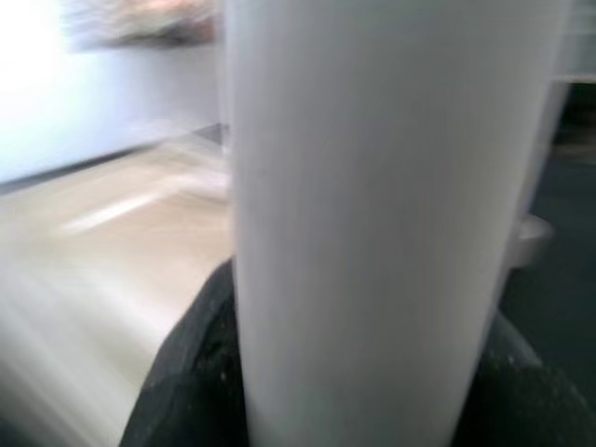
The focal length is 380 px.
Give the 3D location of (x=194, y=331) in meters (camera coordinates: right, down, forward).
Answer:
(-0.017, 0.019, 0.063)

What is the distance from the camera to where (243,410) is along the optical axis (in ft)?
0.203

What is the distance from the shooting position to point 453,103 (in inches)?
1.66

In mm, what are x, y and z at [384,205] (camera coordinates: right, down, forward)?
(10, -2, 46)

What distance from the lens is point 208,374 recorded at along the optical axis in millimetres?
59

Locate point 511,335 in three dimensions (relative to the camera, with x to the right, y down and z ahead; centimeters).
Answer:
(3.7, 2.0, 6.5)

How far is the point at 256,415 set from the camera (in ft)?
0.199

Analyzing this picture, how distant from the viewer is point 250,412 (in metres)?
0.061

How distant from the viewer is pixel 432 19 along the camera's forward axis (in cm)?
3.9

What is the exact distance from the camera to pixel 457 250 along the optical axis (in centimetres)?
5.0

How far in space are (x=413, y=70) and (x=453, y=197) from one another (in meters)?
0.016

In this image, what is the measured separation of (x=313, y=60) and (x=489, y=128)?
2.2 centimetres

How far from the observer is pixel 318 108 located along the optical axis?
4.4cm

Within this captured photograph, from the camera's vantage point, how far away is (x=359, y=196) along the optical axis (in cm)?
4.6

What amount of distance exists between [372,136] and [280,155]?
0.037 feet
